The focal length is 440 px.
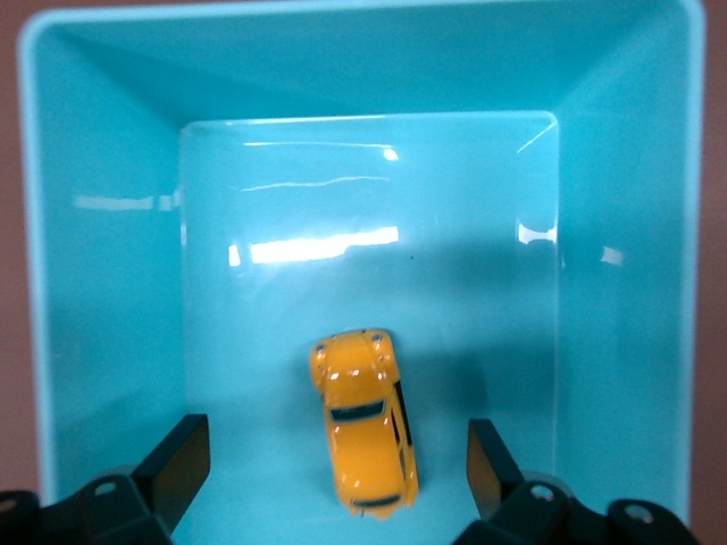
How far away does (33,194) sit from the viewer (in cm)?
16.7

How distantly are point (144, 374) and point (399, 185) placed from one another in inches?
6.74

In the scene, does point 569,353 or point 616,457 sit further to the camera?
point 569,353

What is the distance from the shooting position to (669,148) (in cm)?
16.0

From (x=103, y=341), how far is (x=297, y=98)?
0.15 meters

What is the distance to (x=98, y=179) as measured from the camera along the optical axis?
197mm

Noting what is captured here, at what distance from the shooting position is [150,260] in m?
0.23

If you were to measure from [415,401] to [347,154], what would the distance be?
15.0 cm

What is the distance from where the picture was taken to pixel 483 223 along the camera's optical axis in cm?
25.1

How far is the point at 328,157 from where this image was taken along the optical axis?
0.839ft

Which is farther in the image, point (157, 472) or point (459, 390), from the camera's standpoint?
point (459, 390)

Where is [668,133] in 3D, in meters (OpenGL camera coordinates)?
(0.111, 0.053, -0.161)

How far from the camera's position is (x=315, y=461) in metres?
0.27

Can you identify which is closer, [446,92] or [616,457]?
[616,457]

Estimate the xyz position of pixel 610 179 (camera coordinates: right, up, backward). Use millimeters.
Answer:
(109, 44, -197)

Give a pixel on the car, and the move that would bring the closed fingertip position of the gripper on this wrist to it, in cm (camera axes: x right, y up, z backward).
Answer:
(366,420), offset (1.0, -1.2, -6.3)

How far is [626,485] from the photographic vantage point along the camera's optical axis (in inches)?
7.54

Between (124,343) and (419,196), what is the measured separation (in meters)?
0.17
